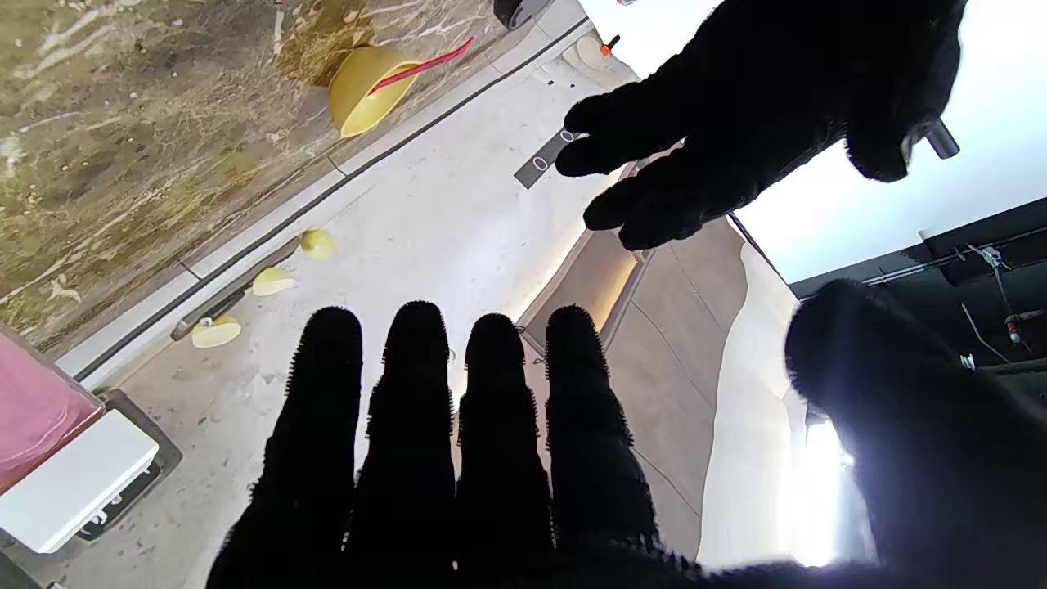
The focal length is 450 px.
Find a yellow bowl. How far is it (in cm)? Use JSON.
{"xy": [372, 64], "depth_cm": 37.1}
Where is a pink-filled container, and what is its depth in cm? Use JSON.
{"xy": [49, 407], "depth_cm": 20.5}
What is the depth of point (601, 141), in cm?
23.9
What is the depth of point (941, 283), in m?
1.40
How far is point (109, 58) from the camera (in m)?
0.19
